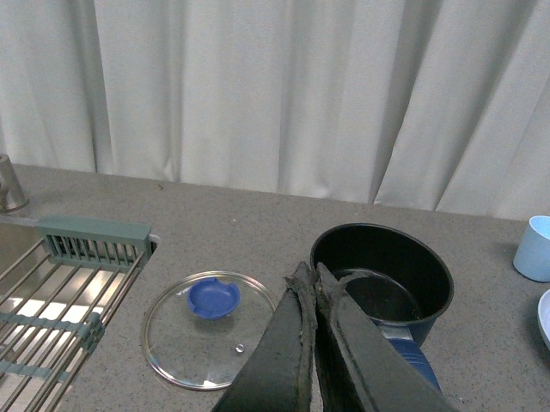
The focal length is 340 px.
If the robot turned its wrist camera as little as possible so that the faucet just slipped out of view, would it turn right or left?
[A] right
[B] left

[A]

If the image were wrongly displayed as its mirror image, which way would one look from the faucet to find the lid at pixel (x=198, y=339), right or left?
[A] left
[B] right

[A]

If the photo is revealed on screen with an upward wipe, which of the lid or the faucet shows up first?
[A] the lid
[B] the faucet

[A]

